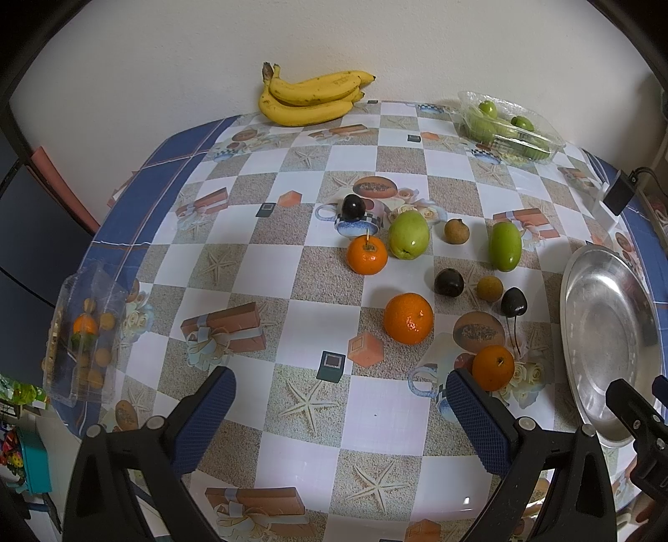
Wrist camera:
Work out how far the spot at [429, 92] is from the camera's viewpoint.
I'd say 362 mm.
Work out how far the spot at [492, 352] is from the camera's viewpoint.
I'd say 167 mm.
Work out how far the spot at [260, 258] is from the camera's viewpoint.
I'd say 260 mm.
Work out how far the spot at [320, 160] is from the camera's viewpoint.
I'd say 318 mm.
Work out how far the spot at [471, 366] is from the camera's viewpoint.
I'd say 189 mm.
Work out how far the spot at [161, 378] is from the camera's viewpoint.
I'd say 213 mm.
